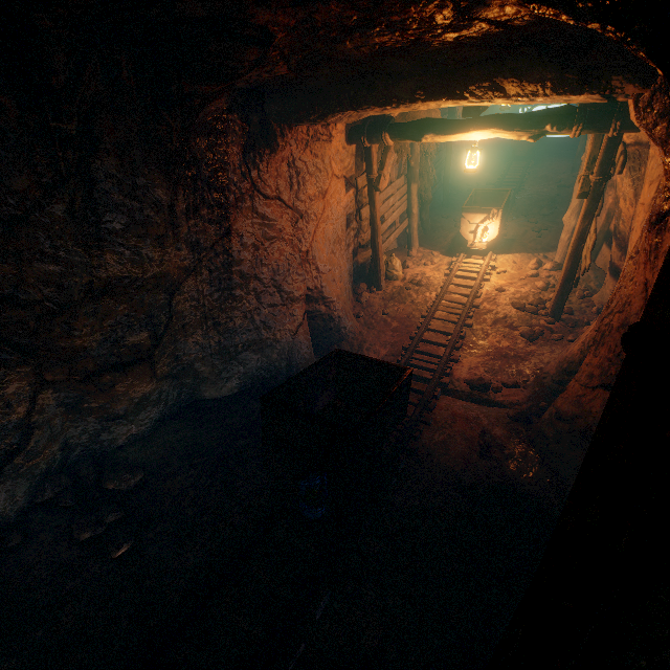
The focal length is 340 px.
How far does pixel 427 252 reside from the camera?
10.7 meters

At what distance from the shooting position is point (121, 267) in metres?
3.68

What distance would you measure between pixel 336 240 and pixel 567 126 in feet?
14.6

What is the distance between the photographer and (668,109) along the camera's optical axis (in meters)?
2.78

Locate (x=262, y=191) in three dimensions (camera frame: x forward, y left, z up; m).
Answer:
(5.23, 1.14, 2.25)

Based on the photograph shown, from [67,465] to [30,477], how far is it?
0.48 meters

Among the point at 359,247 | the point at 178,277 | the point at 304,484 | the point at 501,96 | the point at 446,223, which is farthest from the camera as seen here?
the point at 446,223

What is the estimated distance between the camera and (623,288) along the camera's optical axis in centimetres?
395

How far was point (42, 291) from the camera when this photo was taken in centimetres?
309

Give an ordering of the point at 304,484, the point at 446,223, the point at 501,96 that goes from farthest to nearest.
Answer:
the point at 446,223 → the point at 501,96 → the point at 304,484

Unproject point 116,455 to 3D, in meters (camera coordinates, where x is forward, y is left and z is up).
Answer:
(4.53, 2.95, -1.64)

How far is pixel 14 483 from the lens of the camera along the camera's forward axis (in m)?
3.56

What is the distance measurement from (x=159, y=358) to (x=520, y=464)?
17.0 ft

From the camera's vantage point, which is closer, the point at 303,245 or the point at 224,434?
the point at 224,434

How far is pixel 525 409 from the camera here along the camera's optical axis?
221 inches

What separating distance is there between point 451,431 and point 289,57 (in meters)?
5.05

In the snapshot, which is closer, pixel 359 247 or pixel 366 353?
pixel 366 353

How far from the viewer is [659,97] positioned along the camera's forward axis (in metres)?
2.80

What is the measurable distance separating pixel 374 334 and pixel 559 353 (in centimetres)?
372

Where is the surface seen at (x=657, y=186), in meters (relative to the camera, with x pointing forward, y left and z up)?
(3.91, -3.77, 1.73)

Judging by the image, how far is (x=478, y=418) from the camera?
5.52 meters

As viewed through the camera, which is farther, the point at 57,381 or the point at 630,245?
the point at 630,245

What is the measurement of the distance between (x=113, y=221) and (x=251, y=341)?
3.02 m
